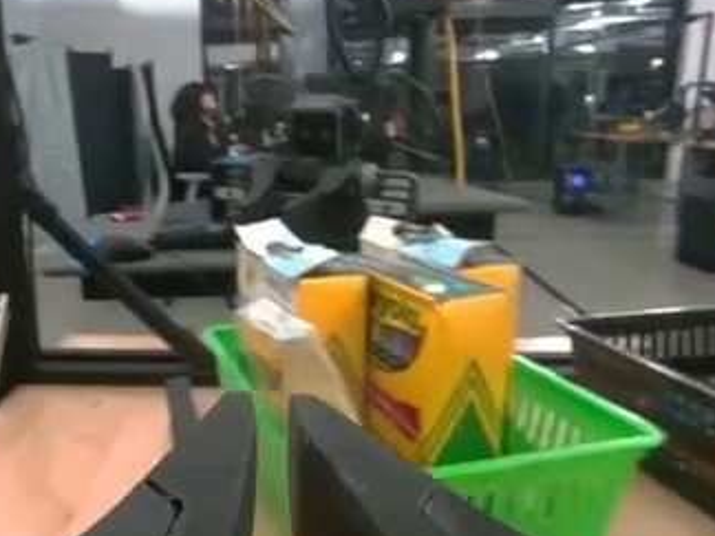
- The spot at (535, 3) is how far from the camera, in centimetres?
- 563.7 centimetres.
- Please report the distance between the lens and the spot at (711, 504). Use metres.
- 0.297 metres.
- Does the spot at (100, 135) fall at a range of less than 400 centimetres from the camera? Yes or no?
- No.
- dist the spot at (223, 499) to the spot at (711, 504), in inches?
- 11.0 inches.
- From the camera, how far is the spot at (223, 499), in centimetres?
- 6.8 centimetres.
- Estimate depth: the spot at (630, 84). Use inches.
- 229.3 inches.
